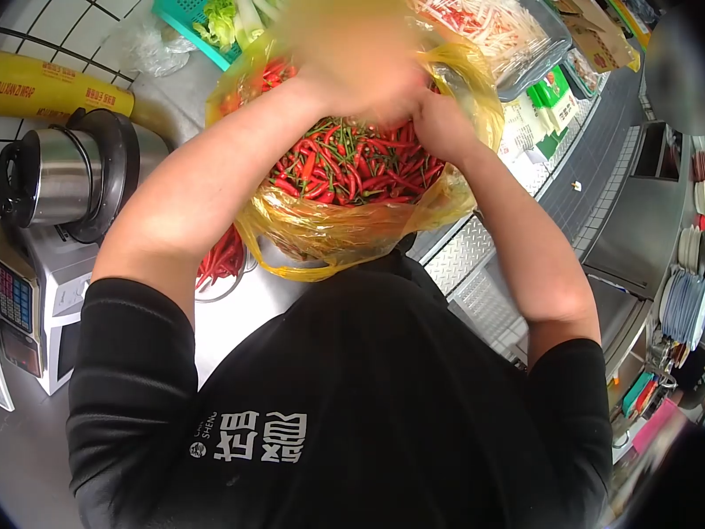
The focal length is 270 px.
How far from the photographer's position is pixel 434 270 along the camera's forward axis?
1294 millimetres

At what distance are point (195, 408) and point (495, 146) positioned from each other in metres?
0.44

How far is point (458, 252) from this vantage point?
4.237ft

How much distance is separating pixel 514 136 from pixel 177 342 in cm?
99.2

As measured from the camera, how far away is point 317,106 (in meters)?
0.25

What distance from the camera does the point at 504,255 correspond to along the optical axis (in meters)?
0.28

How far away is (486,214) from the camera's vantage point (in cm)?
29.6

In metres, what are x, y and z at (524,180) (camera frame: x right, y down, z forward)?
(0.951, -0.452, 1.214)

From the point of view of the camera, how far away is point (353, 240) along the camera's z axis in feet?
1.15

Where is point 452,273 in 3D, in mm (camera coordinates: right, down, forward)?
(510, 48, 1313)

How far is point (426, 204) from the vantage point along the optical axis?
33.5 cm

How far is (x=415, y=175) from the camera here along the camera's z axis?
1.350ft

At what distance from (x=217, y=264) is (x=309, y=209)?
184 millimetres

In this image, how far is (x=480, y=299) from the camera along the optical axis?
1400 mm

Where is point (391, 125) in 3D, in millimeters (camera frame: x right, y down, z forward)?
(59, -198, 347)

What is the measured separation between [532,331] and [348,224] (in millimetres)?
263
